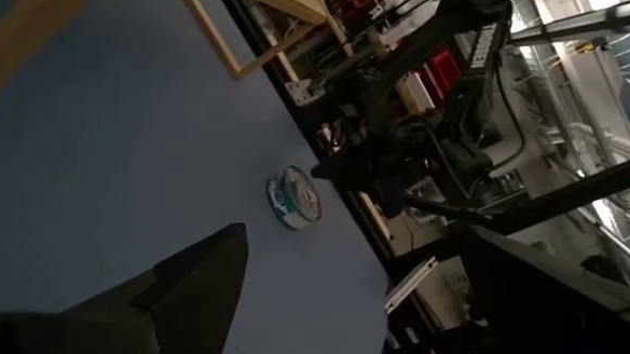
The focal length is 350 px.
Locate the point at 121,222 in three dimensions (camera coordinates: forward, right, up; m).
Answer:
(0.275, -0.151, -0.036)

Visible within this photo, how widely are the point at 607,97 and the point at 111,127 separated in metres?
4.954

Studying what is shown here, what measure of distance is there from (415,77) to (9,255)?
263.6cm

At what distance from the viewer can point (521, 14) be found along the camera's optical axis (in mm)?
3843

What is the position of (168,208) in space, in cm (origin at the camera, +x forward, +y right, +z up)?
(32.2, -13.3, -2.9)

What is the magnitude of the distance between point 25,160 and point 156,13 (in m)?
0.297

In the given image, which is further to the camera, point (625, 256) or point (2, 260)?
point (625, 256)

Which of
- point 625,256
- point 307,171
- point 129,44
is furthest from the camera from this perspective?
point 625,256

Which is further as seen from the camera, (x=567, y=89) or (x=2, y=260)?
(x=567, y=89)

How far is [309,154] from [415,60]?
0.853 ft

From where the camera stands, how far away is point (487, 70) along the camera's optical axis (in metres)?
0.485

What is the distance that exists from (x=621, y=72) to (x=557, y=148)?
1207 millimetres

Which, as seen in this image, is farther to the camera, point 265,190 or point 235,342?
point 265,190

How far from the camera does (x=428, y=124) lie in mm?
468

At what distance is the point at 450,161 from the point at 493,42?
216 mm

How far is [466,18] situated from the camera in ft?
1.909

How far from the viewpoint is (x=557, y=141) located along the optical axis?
413.4 centimetres

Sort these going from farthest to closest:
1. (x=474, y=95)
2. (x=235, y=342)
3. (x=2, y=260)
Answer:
(x=474, y=95) → (x=235, y=342) → (x=2, y=260)

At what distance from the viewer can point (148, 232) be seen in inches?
11.48

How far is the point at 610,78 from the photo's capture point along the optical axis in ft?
12.288

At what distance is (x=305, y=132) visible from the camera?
27.92 inches

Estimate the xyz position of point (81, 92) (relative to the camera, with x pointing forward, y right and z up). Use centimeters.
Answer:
(30.1, -19.8, 7.2)

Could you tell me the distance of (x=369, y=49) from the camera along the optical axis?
2504 millimetres
